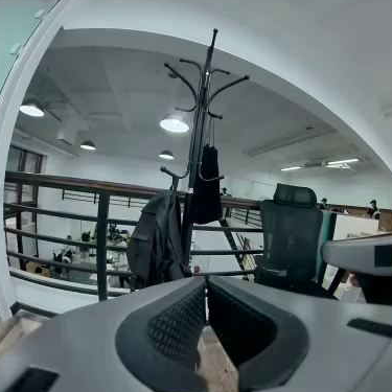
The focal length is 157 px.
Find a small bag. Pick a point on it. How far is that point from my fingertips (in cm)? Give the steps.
Where the fingertips would meet: at (213, 273), depth ~ 11.0 cm
Small bag: at (206, 184), depth ~ 64.7 cm
Forward = object depth - fingertip depth = 64.7 - 11.0 = 53.7 cm
Right of the fingertips ~ 0.6 cm
Down from the fingertips ~ -12.2 cm
Distance = sqrt(forward**2 + right**2 + down**2) = sqrt(53.7**2 + 0.6**2 + (-12.2)**2) = 55.1 cm
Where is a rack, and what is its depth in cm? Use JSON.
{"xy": [199, 133], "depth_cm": 63.3}
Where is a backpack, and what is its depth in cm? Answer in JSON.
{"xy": [158, 238], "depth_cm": 48.0}
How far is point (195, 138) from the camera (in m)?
0.636
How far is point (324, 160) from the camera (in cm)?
502.3
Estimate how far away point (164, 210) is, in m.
0.517
